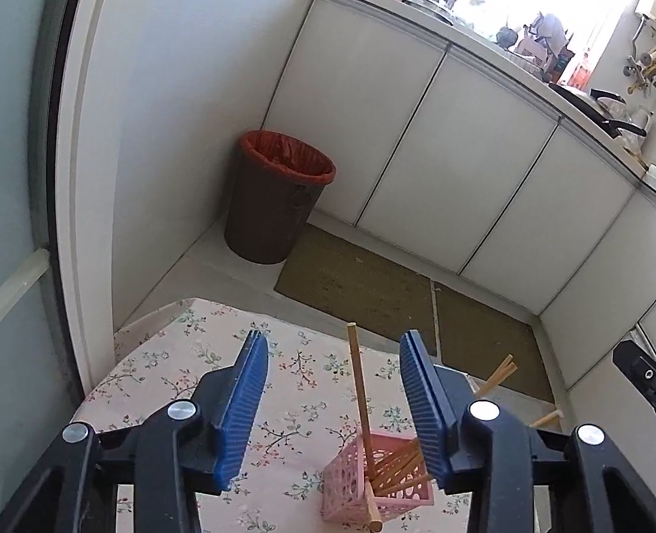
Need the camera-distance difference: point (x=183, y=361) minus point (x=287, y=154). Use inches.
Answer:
-23.8
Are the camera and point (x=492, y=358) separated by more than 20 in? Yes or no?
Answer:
Yes.
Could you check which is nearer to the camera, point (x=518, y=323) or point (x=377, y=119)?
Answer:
point (x=377, y=119)
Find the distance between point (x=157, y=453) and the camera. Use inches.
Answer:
2.5
